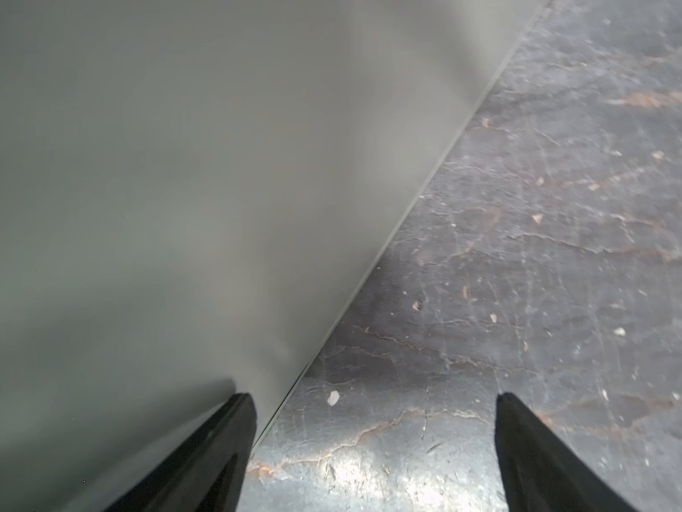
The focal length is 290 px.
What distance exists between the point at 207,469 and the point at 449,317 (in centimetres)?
13.9

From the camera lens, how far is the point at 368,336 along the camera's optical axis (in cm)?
17.9

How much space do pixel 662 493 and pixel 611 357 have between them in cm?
6.4

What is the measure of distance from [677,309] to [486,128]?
153 mm

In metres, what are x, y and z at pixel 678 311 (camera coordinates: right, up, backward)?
(0.197, -0.031, -0.148)

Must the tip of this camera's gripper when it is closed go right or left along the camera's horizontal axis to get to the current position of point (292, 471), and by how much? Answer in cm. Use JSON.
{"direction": "left", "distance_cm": 3.6}

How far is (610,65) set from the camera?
0.601ft

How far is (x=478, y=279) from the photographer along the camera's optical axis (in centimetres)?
17.3

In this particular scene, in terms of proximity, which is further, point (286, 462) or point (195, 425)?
point (286, 462)

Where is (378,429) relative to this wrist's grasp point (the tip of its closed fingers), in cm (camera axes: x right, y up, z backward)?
(1.4, -4.6, -7.2)

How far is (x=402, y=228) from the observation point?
188 mm

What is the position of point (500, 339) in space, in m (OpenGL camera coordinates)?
(0.096, -0.046, -0.164)

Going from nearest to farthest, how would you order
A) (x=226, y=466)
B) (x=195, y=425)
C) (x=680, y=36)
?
1. (x=226, y=466)
2. (x=195, y=425)
3. (x=680, y=36)

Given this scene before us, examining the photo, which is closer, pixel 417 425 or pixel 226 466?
pixel 226 466

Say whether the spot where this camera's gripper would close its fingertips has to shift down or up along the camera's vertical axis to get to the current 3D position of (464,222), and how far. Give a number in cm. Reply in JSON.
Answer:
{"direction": "up", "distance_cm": 6.9}

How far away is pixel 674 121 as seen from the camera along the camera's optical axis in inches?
6.61

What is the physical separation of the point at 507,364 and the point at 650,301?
9.2 cm

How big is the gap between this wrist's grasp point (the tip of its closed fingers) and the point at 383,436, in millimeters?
88

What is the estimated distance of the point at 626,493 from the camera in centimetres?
13.9

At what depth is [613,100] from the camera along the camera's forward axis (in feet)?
0.585

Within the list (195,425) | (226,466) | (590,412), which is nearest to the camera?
(226,466)

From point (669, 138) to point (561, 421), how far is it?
0.187 metres

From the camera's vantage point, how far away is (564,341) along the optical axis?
15.7 centimetres

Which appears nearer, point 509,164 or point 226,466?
point 226,466

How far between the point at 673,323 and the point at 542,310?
7.2 cm

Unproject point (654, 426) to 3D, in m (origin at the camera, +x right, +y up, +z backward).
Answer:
(0.170, -0.087, -0.141)

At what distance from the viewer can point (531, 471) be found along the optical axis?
70 millimetres
